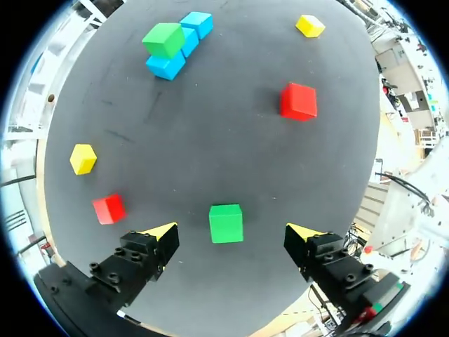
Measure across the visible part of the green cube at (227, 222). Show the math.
Real size ~ 2.9 cm
Opposite edges: (210, 224), (242, 222)
Apparent size = sqrt((242 - 210)**2 + (224 - 222)**2) = 32 px
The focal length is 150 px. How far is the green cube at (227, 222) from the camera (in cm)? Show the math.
Depth = focal length * real size / apparent size = 150 * 2.9 / 32 = 13.6 cm
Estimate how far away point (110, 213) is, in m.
0.125
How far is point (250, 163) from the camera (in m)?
0.152
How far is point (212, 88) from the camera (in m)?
0.142
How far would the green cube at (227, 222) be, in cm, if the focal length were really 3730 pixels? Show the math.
Depth = focal length * real size / apparent size = 3730 * 2.9 / 32 = 338.0 cm
